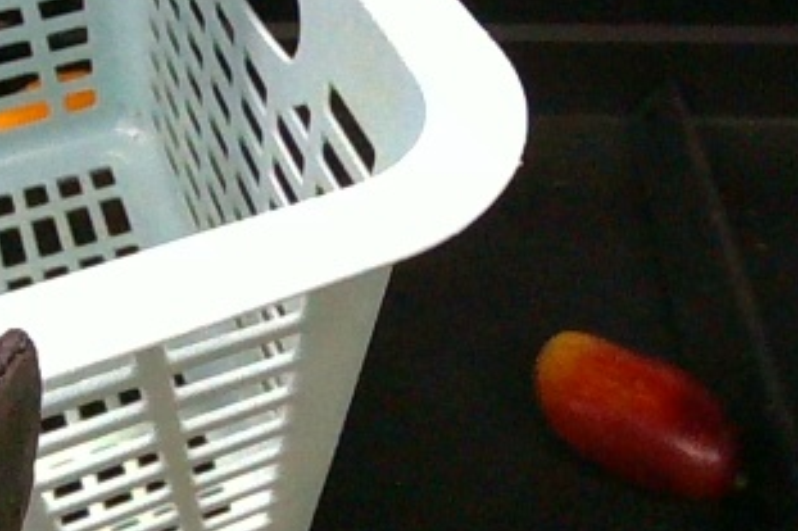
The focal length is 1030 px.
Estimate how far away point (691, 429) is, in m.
0.538
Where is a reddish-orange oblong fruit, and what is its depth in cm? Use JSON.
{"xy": [637, 411], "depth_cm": 54.7}
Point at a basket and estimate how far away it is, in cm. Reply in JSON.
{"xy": [327, 109], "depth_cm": 23.8}
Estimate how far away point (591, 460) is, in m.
0.551
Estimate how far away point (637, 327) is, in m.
0.627
